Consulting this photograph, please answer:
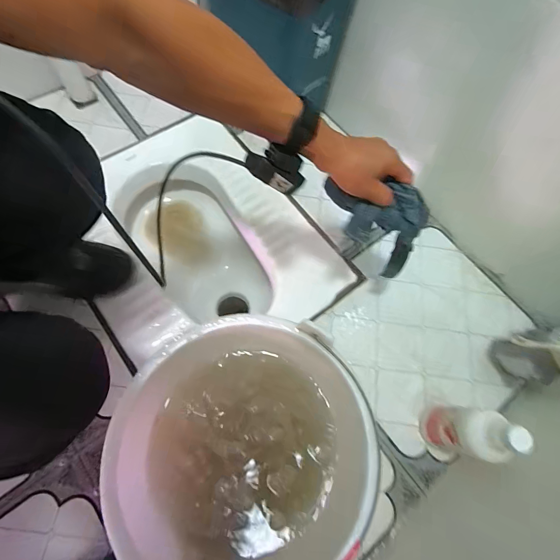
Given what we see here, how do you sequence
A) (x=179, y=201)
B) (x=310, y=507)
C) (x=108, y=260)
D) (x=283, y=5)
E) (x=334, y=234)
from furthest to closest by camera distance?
(x=179, y=201)
(x=334, y=234)
(x=108, y=260)
(x=283, y=5)
(x=310, y=507)

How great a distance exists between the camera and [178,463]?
404 millimetres

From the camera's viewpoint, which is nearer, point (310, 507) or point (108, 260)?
point (310, 507)

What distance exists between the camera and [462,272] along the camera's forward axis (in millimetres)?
676

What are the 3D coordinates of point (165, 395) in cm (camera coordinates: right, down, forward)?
(-15.2, 15.3, 43.9)

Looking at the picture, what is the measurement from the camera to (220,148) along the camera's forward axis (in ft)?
2.550

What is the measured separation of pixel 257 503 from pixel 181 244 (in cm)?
56.8

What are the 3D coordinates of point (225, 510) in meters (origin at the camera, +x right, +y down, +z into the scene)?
(-0.065, 0.276, 0.395)

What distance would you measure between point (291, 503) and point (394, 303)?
15.43 inches

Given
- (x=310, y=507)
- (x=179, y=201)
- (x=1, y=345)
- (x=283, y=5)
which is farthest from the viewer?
(x=179, y=201)

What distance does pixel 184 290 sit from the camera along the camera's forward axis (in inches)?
29.73

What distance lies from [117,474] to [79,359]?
0.154m

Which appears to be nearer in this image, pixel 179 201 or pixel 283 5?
pixel 283 5

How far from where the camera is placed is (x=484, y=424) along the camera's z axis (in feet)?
1.426

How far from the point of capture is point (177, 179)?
2.624ft

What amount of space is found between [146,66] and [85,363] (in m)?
0.261

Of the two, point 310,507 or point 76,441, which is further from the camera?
point 76,441

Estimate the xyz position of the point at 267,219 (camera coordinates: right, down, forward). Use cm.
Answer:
(-2.8, -13.0, 71.1)

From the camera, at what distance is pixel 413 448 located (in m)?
0.551

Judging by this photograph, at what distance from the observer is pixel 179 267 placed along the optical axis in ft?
2.551

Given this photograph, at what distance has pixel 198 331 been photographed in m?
0.405

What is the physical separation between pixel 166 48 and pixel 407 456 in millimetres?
634
